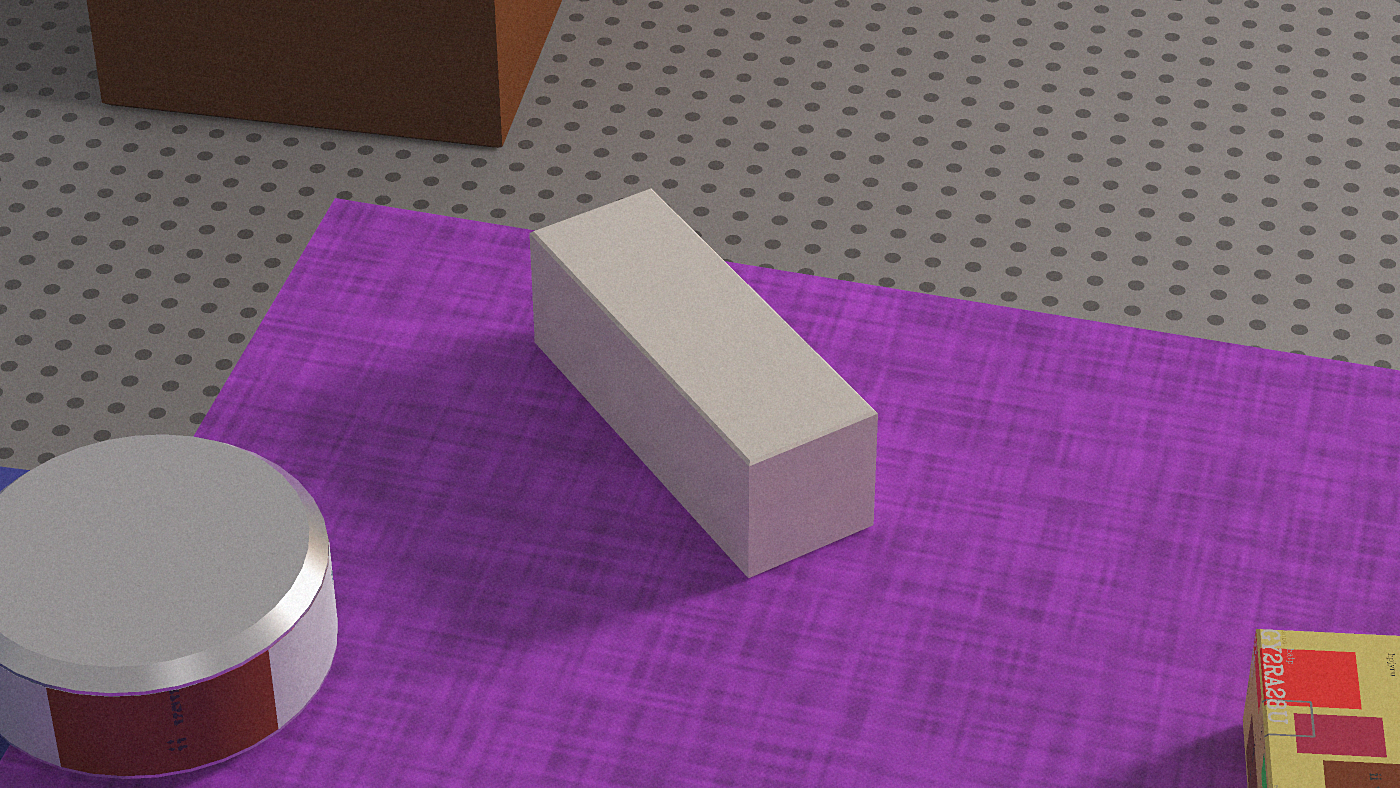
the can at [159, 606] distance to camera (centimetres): 71.8
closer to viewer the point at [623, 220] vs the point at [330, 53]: point at [623, 220]
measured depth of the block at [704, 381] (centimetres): 77.3
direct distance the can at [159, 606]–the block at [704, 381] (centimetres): 14.2
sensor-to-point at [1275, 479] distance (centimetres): 80.1
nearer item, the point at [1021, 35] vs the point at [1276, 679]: point at [1276, 679]
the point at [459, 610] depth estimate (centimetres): 76.7
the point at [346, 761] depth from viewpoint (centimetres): 73.0
